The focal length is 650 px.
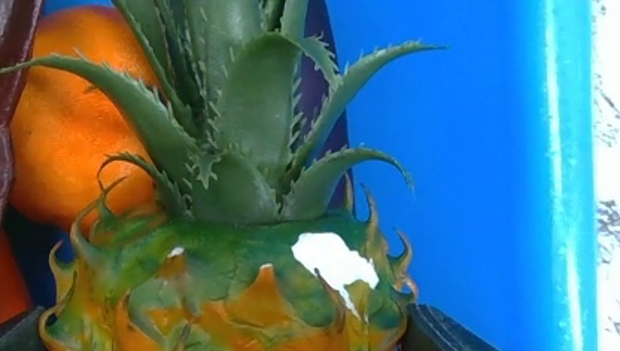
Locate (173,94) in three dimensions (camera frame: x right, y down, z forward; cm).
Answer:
(-3.0, -1.8, 14.3)

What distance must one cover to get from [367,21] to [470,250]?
72mm

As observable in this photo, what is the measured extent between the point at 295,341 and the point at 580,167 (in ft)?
0.232

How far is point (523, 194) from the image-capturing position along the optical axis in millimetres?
143

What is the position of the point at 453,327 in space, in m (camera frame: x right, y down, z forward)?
(0.028, 0.030, 0.126)

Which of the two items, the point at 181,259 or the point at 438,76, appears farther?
the point at 438,76

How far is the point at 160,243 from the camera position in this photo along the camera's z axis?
13.6 cm

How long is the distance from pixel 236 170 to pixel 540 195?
0.213ft

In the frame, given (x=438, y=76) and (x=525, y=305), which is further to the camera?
(x=438, y=76)

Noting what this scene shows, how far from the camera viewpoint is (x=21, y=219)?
18.7 cm

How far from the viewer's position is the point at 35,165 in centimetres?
16.9

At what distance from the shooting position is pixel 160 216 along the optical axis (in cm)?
14.4

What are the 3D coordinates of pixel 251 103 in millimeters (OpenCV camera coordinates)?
(-13, -15, 138)

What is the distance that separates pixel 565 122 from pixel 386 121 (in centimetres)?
5.1

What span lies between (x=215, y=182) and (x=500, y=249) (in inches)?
2.57

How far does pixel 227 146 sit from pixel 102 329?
4.7cm

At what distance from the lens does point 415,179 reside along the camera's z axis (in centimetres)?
17.1

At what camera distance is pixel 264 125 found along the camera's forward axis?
14.0cm

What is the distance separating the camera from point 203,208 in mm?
143

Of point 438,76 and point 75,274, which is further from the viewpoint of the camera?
point 438,76

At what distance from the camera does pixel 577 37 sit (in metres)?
0.144
